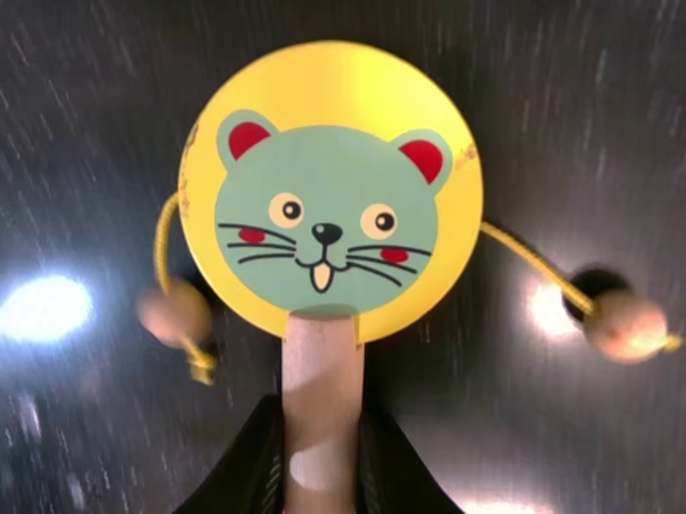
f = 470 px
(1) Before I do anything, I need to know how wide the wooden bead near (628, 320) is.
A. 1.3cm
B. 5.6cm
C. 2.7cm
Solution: A.
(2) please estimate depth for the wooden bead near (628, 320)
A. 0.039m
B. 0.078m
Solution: B.
